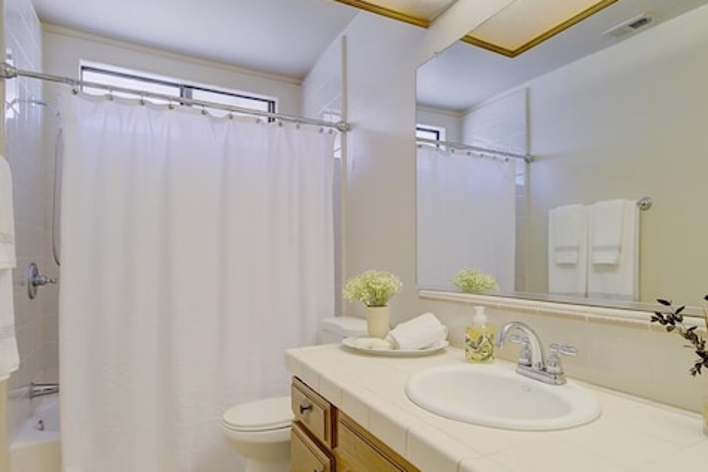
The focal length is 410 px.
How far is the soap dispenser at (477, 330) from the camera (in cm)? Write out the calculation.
Edges: (479, 305), (479, 362)
Actual size ≈ 18.1 cm
Size in pixels = 362 - 305 = 57 px
Distance from the camera = focal length × actual size / size in pixels = 410 × 18.1 / 57 = 130.2 cm
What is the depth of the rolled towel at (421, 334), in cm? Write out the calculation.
Edges: (394, 347), (444, 326)
Actual size ≈ 19.5 cm
Size in pixels = √((444 - 394)² + (347 - 326)²) = 54 px
Distance from the camera = focal length × actual size / size in pixels = 410 × 19.5 / 54 = 148.1 cm
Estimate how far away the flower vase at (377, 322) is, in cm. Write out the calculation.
Edges: (378, 305), (378, 338)
Actual size ≈ 12.9 cm
Size in pixels = 338 - 305 = 33 px
Distance from the camera = focal length × actual size / size in pixels = 410 × 12.9 / 33 = 160.3 cm
